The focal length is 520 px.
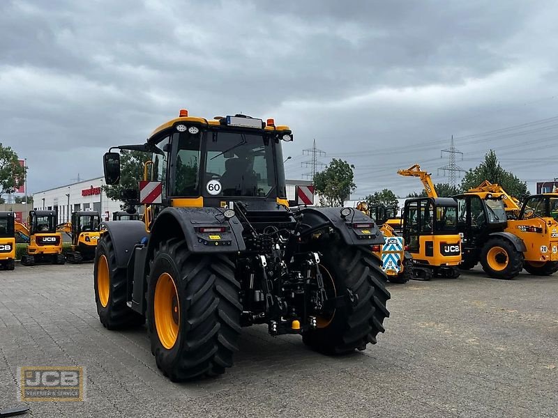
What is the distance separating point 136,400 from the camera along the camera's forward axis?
4.49 m

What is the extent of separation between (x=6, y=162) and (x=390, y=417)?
36715 millimetres

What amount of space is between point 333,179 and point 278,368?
33.8m

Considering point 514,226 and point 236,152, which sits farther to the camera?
point 514,226

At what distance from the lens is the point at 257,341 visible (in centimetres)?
664

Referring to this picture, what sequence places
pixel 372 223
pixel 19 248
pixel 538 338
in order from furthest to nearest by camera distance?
1. pixel 19 248
2. pixel 538 338
3. pixel 372 223

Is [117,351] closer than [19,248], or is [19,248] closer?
[117,351]

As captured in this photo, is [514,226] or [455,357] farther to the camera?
[514,226]

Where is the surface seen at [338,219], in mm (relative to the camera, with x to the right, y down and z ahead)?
(653, 118, 5680)

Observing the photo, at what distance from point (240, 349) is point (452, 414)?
9.24 ft

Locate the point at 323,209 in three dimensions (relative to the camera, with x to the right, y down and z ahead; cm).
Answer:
(51, 0, 598)

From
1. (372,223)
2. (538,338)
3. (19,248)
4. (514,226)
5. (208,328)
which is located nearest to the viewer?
(208,328)

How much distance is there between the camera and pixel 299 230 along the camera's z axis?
5832mm

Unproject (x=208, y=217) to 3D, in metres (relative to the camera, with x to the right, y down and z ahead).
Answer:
(-0.69, 0.09, 5.07)

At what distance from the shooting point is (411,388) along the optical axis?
15.6 feet

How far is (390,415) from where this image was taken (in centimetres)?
410

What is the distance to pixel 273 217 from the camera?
239 inches

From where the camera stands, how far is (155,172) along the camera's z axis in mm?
6801

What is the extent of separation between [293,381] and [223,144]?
280 centimetres

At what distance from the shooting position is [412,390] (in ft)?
15.4

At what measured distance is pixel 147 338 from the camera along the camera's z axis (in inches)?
272

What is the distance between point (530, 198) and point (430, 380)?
40.2 feet

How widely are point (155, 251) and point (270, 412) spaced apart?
2358 mm
